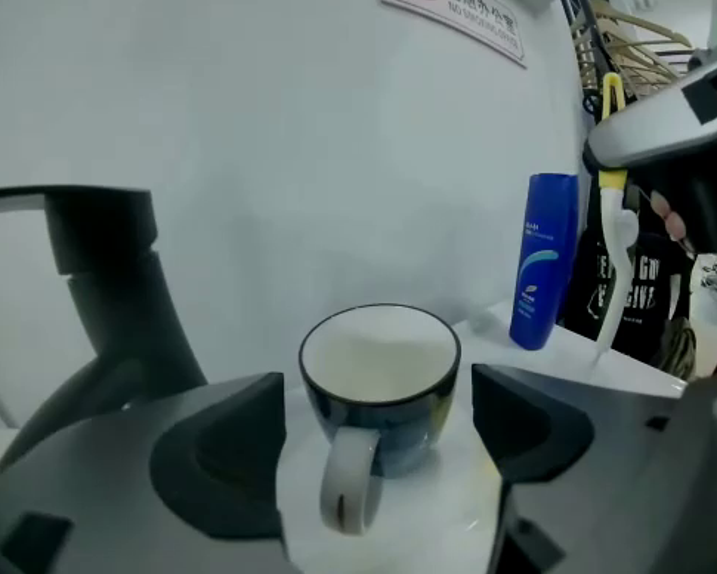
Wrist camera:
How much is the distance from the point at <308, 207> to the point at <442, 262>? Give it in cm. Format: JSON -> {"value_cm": 15.1}
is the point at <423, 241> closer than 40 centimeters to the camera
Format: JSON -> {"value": true}
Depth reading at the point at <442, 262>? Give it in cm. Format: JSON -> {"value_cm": 23.1}
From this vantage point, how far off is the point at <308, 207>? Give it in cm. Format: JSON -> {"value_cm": 16.8}
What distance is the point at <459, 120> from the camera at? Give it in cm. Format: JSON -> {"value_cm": 18.4}
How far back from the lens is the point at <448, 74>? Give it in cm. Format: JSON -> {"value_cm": 16.3}
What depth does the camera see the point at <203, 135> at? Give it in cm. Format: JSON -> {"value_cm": 12.4}
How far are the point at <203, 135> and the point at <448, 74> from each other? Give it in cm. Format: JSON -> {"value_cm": 24.4}
